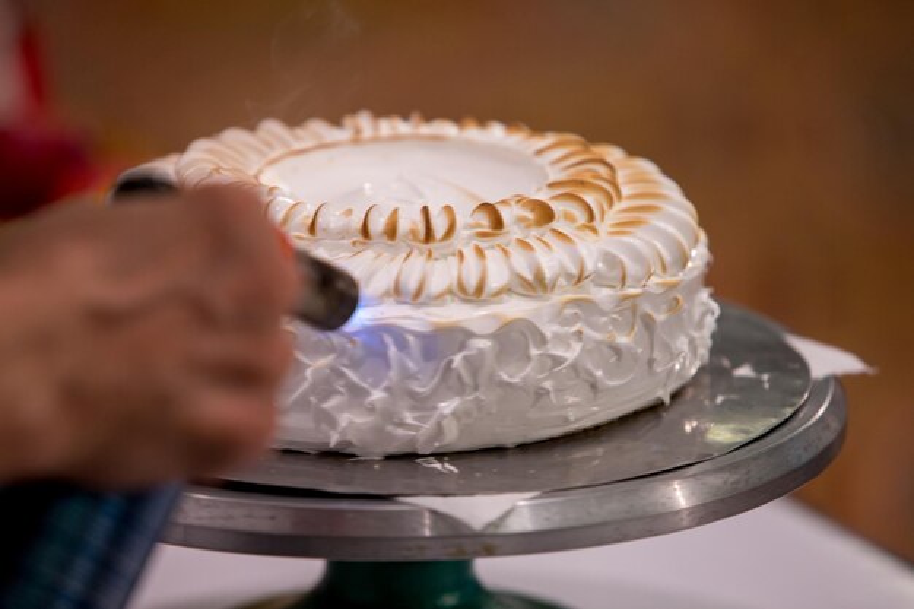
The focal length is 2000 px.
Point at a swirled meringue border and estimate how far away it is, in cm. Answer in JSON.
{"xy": [485, 244], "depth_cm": 84.0}
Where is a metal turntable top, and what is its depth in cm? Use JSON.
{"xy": [562, 500], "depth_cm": 76.3}
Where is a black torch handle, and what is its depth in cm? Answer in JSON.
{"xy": [314, 273], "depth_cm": 67.1}
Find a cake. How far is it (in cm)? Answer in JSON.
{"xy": [473, 279], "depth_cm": 81.3}
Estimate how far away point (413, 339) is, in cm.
80.3
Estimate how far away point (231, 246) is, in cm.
61.0
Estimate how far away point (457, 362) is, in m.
0.81
